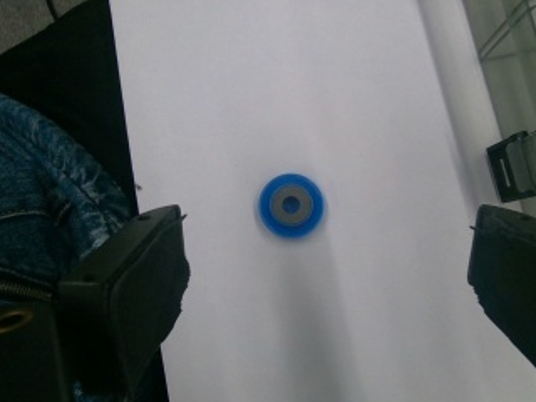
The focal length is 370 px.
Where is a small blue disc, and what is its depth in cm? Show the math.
Location: (290, 205)
Endpoints: (258, 206), (324, 206)
Size in pixels = 324 - 258 = 66 px
True size ~ 3.0 cm
Depth = focal length * true size / size in pixels = 370 * 3.0 / 66 = 16.8 cm
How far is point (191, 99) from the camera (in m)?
0.178
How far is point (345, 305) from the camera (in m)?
0.166
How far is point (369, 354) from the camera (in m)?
0.163
